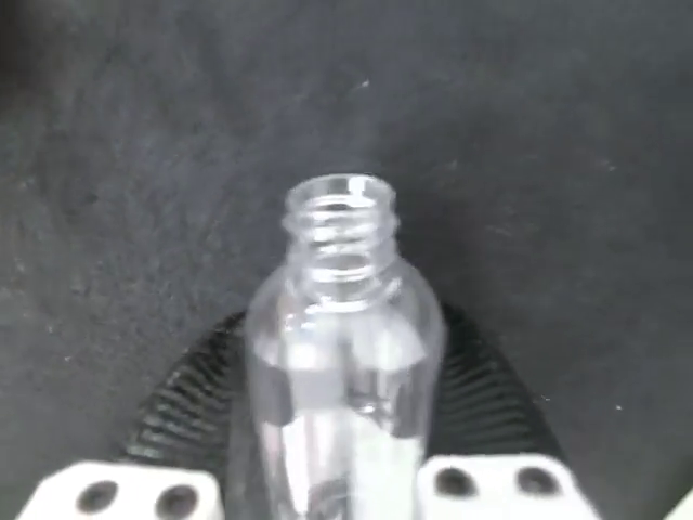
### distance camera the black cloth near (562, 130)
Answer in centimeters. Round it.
9 cm

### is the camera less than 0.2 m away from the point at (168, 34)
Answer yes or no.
Yes

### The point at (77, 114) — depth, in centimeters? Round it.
11 cm

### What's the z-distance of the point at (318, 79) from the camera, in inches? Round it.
4 in

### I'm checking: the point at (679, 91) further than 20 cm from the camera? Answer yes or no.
No

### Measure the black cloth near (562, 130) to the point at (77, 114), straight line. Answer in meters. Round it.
0.10 m

